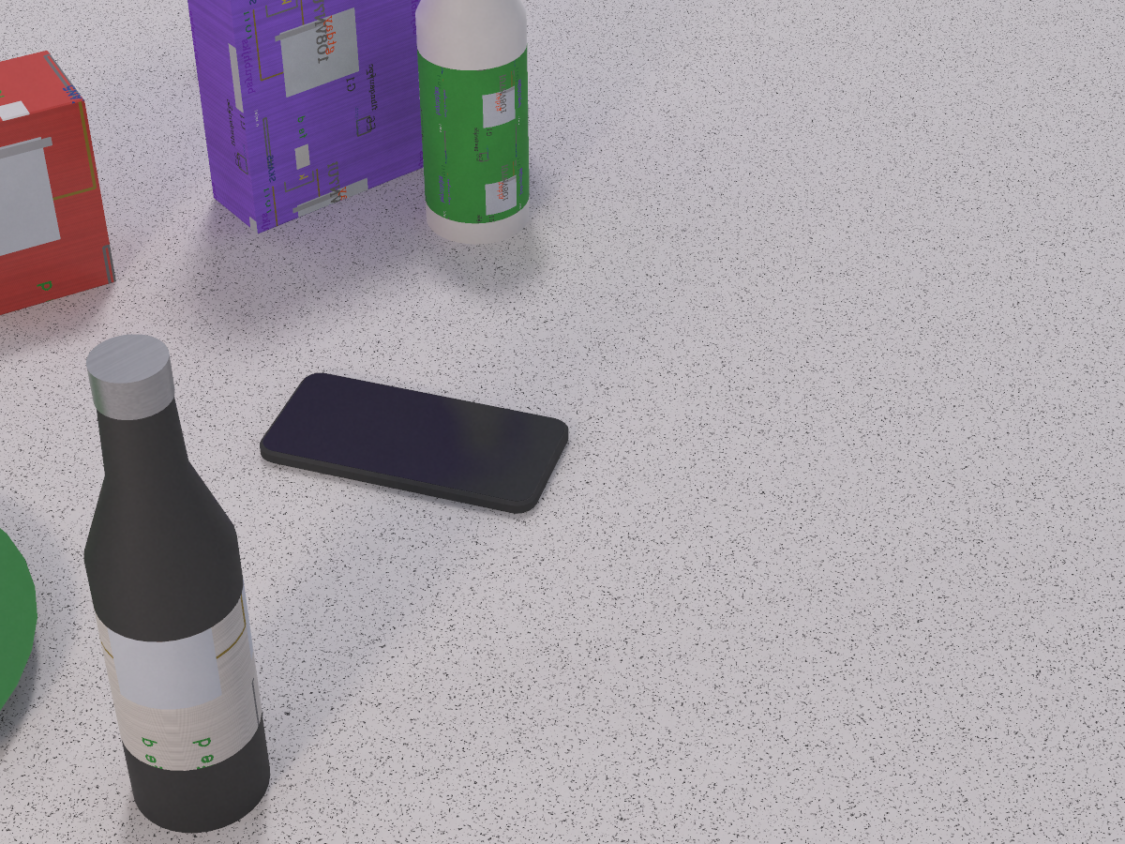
how far away is the phone near [416, 442] from the camera in this shot
(in centimeters) Round it.
103

how far away is the bottle near [170, 605] from the camera in this shot
(in centimeters) Round it.
75

how far away is pixel [469, 231] from the camera in this shot
(in centimeters) Round it.
118

